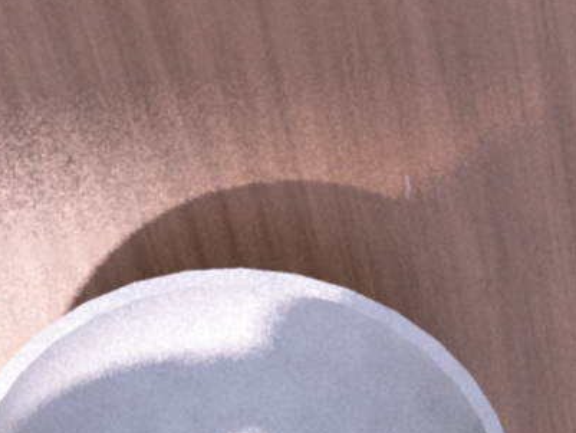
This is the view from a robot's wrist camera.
How far back from the lens is the bowl at pixel column 236, row 420? About 0.164 m
Determine the distance from the surface at column 355, row 265 to the bowl at pixel column 236, row 420. About 0.044 m
In this photo, does the surface at column 355, row 265 lie less than 0.1 m from the point the shot was taken from? No
Give me the range from the camera to the surface at column 239, row 202. About 0.152 m
Less than 0.2 m from the camera: is that where the surface at column 365, row 78 is? Yes
From this vantage point, how far off is the surface at column 300, row 183? About 0.151 m
